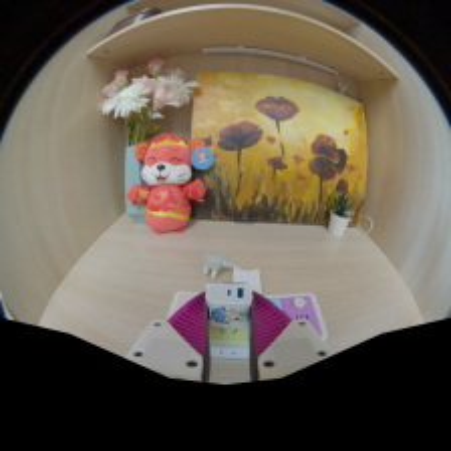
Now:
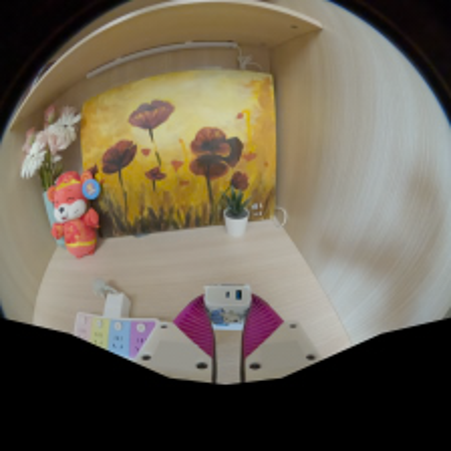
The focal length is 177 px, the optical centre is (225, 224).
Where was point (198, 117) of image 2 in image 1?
[317, 124]
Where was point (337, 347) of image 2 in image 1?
[416, 319]
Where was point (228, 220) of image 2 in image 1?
[335, 218]
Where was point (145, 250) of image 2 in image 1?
[256, 236]
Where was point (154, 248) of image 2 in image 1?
[264, 235]
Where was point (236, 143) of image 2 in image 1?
[343, 154]
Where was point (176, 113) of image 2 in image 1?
[300, 115]
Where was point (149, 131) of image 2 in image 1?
[276, 123]
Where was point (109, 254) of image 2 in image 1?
[207, 235]
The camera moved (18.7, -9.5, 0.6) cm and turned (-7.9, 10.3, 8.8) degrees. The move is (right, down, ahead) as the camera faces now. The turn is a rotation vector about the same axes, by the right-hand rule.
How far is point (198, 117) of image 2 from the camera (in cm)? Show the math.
Match in image 1: (317, 124)
Lens distortion: too large to triangulate
Estimated depth: about 33.4 cm
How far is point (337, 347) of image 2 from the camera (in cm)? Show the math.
Match in image 1: (416, 319)
Lens distortion: too large to triangulate
Estimated depth: about 18.9 cm
